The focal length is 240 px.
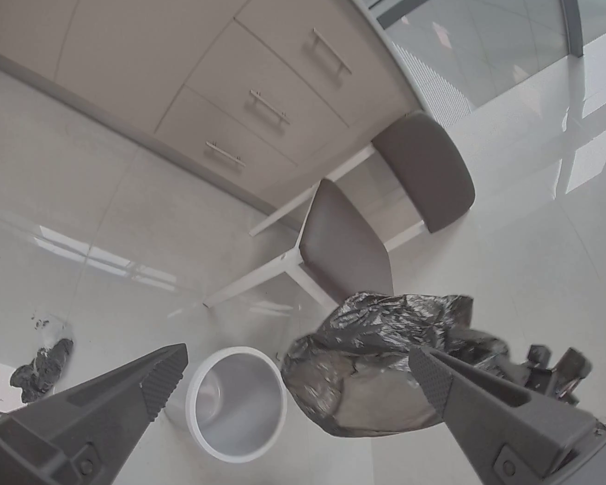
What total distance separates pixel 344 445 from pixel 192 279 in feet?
3.153

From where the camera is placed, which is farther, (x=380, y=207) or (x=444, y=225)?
(x=380, y=207)

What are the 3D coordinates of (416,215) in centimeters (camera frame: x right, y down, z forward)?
(55.8, -13.0, 110.9)

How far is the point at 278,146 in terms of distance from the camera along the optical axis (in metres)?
0.734

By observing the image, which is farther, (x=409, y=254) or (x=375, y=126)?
(x=409, y=254)

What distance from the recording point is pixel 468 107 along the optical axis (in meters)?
1.122

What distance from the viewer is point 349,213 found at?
0.681 metres

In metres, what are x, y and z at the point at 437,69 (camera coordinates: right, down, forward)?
(0.693, -0.861, 0.935)

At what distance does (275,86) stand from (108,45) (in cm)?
46.7

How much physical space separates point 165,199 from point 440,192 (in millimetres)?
892

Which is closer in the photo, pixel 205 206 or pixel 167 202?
pixel 167 202

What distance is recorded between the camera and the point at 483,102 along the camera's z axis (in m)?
1.085

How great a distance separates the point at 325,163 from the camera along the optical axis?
81.1 cm

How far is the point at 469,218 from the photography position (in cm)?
105.5

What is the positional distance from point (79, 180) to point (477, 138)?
181.5cm

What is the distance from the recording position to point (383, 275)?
679 millimetres

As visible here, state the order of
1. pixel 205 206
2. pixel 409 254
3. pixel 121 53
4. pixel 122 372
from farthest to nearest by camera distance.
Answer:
pixel 409 254, pixel 205 206, pixel 121 53, pixel 122 372

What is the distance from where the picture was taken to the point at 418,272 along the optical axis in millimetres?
1164

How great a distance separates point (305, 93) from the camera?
1.913 feet

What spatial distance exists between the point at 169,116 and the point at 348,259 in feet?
2.126

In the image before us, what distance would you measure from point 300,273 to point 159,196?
560 mm

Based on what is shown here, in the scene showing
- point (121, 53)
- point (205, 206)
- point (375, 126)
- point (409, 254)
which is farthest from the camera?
point (409, 254)

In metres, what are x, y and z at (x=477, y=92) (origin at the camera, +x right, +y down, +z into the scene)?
(1.010, -0.838, 1.030)
